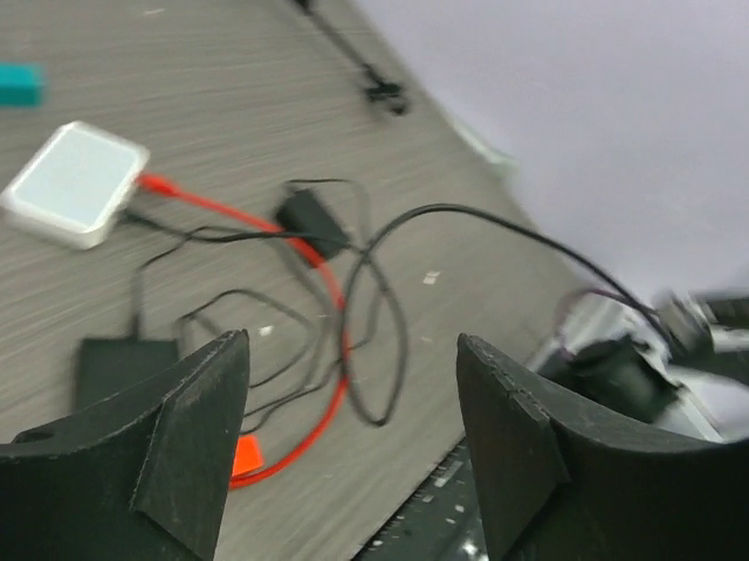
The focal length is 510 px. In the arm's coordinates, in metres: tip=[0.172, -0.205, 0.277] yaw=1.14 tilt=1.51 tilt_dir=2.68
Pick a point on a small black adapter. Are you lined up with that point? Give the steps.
Small black adapter: at (303, 216)
Spot straight below the gripper: (157, 515)
Offset right in the picture ≈ 0.071 m
Offset up in the picture ≈ 0.277 m
Picture right, in the arm's axes = (cos(yaw), sin(yaw)) = (cos(1.14), sin(1.14)) = (0.418, 0.909)
Picture up, in the arm's axes = (-sin(yaw), cos(yaw)) = (-0.909, 0.418)
Move = offset right × picture right + offset up × picture up = 0.071 × (0.418, 0.909) + 0.277 × (-0.909, 0.418) = (-0.222, 0.180) m
New position = tip + move = (0.172, -0.205) + (-0.222, 0.180) = (-0.050, -0.025) m
Distance to move = √((-0.222)² + 0.180²) = 0.286 m
Lined up (within 0.02 m)? 0.286 ≥ 0.02, so no
